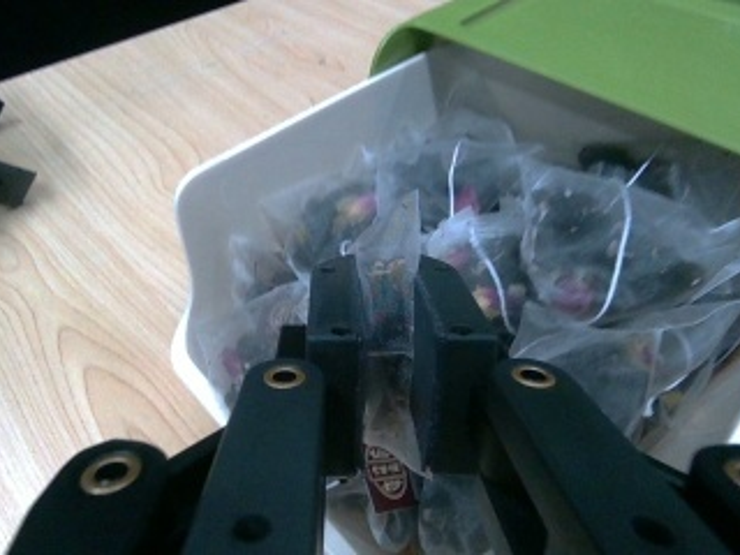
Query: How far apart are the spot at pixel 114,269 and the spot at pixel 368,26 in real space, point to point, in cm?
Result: 33.2 centimetres or so.
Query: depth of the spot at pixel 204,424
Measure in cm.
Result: 20.6 centimetres.
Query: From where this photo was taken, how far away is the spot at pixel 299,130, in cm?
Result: Depth: 15.9 centimetres.
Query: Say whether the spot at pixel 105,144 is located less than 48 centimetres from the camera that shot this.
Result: Yes
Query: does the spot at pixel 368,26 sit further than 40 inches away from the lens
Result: No
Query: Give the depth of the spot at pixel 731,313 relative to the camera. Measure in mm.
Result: Depth: 128 millimetres.
